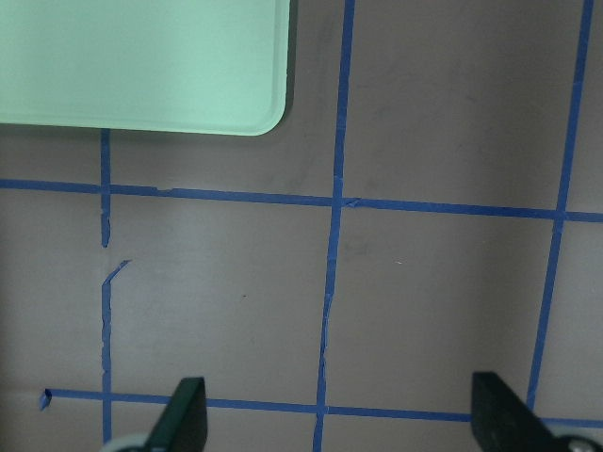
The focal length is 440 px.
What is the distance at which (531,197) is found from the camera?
457 mm

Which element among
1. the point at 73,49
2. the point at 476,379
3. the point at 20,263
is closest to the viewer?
the point at 476,379

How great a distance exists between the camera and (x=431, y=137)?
1.473 ft

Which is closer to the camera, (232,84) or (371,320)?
(232,84)

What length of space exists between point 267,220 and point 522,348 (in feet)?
1.034

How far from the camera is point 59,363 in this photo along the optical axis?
0.490m

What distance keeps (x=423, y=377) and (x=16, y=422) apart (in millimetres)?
470

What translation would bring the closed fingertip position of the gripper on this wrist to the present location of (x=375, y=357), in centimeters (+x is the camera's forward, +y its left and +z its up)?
(32.5, -6.8, -8.7)

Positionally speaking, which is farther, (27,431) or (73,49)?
(27,431)

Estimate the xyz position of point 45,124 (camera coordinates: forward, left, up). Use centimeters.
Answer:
(43.9, 25.9, 10.4)

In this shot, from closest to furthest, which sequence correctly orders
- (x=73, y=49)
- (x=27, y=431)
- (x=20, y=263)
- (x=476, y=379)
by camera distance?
(x=476, y=379) → (x=73, y=49) → (x=20, y=263) → (x=27, y=431)

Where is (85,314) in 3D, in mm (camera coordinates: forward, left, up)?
(481, 240, -96)

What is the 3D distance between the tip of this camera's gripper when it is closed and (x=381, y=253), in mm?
317

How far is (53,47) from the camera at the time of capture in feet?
1.426

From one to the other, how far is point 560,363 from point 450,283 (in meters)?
0.157

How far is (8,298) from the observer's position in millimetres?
480

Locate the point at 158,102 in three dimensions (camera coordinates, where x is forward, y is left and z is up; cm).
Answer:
(44.3, 14.6, 12.7)

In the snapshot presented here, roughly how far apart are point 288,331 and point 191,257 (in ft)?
0.438

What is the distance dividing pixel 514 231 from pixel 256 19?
1.125 feet

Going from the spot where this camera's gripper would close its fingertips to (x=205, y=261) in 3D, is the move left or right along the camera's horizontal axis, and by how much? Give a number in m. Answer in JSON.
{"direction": "left", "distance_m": 0.117}

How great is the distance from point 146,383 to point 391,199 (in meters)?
0.341

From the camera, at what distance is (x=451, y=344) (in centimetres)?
48.3

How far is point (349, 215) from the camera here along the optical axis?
46.2 cm

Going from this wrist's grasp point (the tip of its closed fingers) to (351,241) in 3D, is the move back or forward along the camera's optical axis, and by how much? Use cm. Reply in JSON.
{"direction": "forward", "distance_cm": 30.6}

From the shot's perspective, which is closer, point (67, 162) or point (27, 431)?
point (67, 162)

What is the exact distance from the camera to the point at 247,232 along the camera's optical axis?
0.466 metres

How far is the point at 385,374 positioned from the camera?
48.9cm
